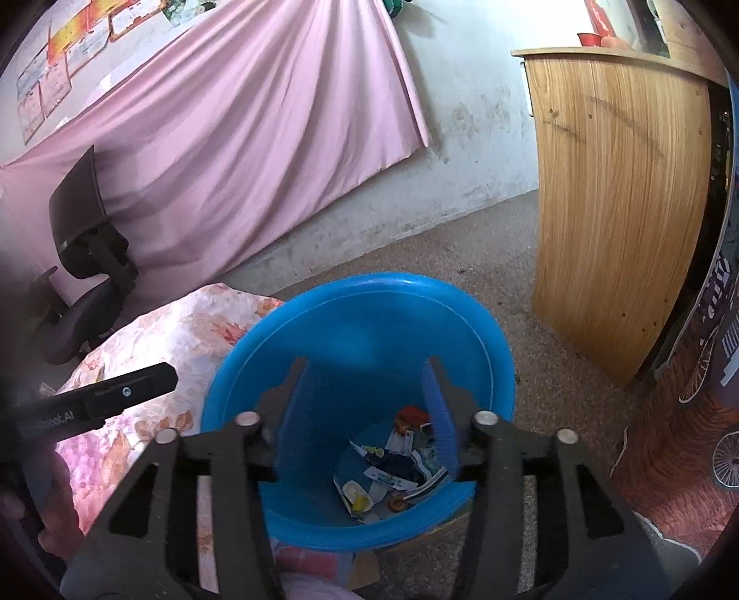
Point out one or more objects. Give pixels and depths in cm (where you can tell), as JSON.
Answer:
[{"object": "wooden cabinet", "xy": [614, 195]}, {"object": "round blue plastic basin", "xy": [500, 365], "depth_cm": 17.7}]

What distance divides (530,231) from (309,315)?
1.156 meters

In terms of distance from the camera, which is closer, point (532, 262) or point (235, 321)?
point (235, 321)

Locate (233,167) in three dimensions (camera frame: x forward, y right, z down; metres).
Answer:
(0.869, -0.468, -0.454)

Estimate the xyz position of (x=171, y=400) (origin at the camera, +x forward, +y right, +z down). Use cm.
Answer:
(19.1, -16.8, 9.3)

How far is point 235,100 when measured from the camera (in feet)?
2.409

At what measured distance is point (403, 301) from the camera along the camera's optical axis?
0.954 ft

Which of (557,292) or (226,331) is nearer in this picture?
(226,331)

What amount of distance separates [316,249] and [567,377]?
1035 millimetres

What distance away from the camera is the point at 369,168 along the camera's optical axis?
3.331 feet

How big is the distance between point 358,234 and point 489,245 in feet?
1.851

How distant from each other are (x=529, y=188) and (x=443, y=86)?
0.779 metres

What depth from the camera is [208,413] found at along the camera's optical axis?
208 mm

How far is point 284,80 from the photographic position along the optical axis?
76.7 cm

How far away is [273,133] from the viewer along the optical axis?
33.68 inches

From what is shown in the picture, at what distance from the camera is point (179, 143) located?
29.38 inches

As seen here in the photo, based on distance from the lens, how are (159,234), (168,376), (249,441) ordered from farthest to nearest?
1. (159,234)
2. (168,376)
3. (249,441)

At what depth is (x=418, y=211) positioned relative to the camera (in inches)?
48.79
